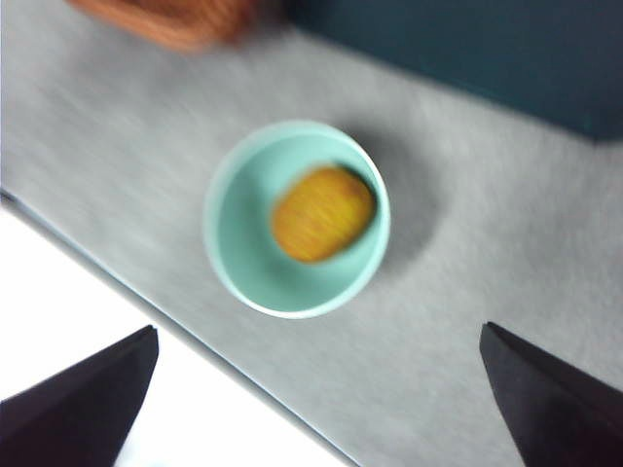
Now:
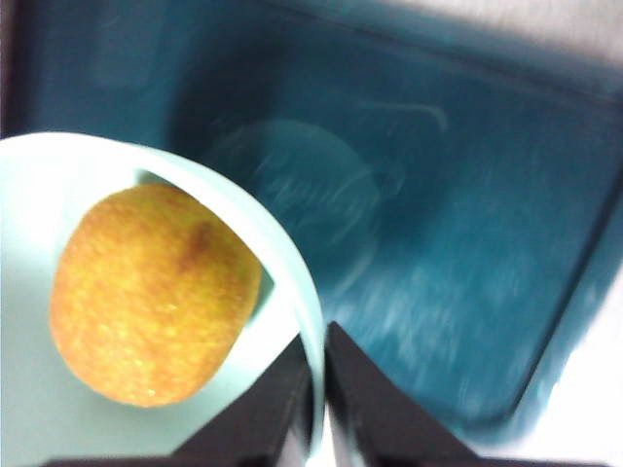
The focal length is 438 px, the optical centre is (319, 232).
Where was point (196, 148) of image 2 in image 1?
out of view
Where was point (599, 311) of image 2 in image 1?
out of view
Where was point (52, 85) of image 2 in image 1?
out of view
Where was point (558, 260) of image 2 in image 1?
out of view
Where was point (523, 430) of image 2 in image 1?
out of view
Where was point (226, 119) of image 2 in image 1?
out of view
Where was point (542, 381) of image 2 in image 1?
out of view
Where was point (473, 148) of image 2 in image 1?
out of view
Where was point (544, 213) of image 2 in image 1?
out of view
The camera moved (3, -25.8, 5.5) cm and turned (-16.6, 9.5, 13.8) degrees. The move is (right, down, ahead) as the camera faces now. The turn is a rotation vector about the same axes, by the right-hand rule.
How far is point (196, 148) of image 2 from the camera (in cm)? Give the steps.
In image 1: out of view, so can't triangulate
Depth ≈ 18.1 cm
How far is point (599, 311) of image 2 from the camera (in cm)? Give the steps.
In image 1: out of view, so can't triangulate
Depth ≈ 17.3 cm
